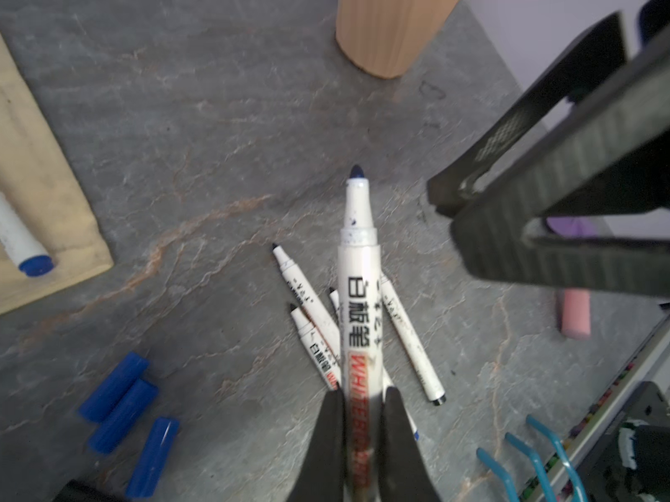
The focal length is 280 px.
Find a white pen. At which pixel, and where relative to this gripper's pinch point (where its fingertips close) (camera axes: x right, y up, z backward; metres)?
(357, 278), offset (0.000, 0.042, 0.017)

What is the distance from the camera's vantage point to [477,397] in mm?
248

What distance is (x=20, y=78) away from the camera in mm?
217

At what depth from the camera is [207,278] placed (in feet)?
0.710

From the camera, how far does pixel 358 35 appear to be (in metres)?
0.319

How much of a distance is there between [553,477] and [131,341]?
352mm

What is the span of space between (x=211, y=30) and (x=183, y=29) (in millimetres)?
26

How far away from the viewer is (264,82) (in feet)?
0.984

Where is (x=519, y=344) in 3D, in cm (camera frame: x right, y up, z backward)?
(19.4, -9.1, -28.3)

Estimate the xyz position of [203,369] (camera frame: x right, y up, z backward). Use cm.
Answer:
(-8.6, -7.3, -19.6)

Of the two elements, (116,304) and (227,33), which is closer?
(116,304)

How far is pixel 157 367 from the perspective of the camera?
0.190 m

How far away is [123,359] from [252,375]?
0.075 m

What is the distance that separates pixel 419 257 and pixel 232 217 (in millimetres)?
178

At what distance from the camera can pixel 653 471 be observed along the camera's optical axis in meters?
0.239

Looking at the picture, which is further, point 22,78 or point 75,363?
point 22,78

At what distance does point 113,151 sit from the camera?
0.750 ft

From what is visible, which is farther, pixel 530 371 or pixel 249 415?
pixel 530 371
